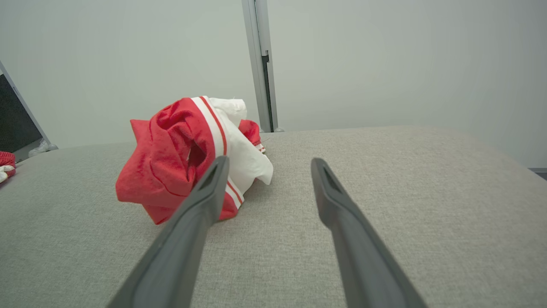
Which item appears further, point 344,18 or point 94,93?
point 94,93

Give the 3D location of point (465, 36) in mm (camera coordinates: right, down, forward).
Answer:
(532, -318, 549)

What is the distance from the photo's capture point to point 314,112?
2.327 feet

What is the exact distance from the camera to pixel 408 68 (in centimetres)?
60.8

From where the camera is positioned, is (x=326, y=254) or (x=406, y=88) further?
(x=406, y=88)

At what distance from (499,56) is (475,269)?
0.720m

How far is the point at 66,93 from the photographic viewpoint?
0.776 m

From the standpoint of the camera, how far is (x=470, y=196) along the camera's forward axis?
0.236 meters

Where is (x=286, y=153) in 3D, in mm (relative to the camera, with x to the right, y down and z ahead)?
(24, 3, 355)

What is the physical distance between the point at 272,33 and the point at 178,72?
1.086 ft

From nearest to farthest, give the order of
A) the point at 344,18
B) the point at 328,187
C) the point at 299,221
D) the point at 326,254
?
1. the point at 328,187
2. the point at 326,254
3. the point at 299,221
4. the point at 344,18

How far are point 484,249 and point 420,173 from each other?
115mm

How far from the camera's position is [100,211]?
270 millimetres

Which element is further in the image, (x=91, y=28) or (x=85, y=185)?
(x=91, y=28)

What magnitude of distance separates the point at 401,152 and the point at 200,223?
13.48 inches

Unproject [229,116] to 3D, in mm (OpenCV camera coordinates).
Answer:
(-45, -37, 219)

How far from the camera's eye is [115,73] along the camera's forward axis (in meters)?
0.715

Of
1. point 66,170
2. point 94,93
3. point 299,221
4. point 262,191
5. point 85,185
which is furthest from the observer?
point 94,93

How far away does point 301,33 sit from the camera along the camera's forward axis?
59.8cm

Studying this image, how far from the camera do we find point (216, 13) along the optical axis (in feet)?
1.946

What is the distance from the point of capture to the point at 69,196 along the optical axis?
0.311 metres

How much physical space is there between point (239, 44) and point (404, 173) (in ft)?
1.863

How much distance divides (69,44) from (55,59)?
10.0 centimetres
